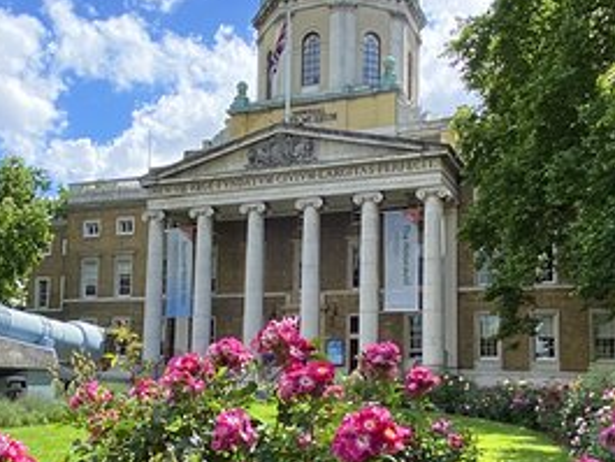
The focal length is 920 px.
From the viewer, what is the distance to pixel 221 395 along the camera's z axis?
394 centimetres

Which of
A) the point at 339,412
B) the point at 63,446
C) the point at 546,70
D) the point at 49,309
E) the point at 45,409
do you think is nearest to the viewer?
the point at 339,412

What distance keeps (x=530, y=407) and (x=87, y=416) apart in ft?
72.0

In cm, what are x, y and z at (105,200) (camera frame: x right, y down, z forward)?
(-1311, -195, 5801)

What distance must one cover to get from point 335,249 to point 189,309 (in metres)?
8.97

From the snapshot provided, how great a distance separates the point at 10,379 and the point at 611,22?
18.9m

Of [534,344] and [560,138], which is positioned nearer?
[560,138]

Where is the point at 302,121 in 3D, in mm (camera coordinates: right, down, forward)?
(-383, -5809, 49104)

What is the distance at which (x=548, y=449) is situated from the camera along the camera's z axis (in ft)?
55.0

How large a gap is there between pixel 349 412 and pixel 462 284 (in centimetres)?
4580

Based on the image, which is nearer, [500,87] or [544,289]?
[500,87]

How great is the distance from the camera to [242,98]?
57437mm

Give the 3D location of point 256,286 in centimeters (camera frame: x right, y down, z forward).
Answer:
(-277, 289, 4785)

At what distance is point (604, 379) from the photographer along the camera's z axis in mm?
14287

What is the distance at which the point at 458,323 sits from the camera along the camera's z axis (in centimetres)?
4833

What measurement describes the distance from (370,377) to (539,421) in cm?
1969

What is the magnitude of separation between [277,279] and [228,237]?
12.4ft

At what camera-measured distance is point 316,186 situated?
4729cm

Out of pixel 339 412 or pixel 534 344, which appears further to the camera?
pixel 534 344

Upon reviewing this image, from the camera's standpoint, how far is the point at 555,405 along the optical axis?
21.6 meters

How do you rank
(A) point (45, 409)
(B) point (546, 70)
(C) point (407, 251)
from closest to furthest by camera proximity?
(A) point (45, 409) → (B) point (546, 70) → (C) point (407, 251)

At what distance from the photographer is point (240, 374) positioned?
410 cm

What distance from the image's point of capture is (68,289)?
5817 cm
